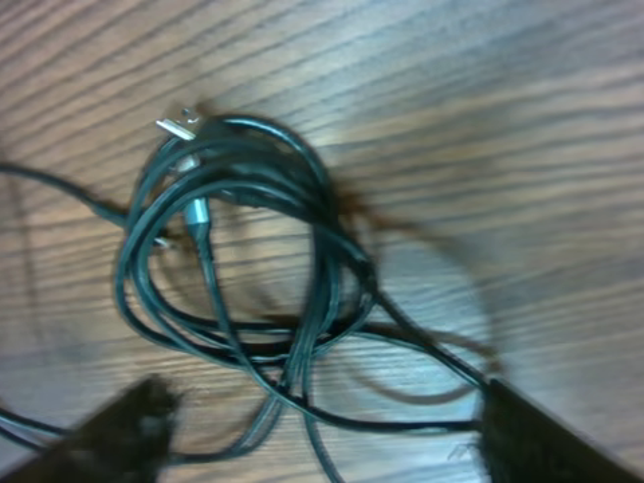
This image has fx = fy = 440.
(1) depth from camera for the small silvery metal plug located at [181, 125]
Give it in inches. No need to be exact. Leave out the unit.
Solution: 7
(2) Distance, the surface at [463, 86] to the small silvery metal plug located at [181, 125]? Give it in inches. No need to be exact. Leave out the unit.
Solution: 4
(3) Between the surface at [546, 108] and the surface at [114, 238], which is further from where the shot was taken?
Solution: surface at [114, 238]
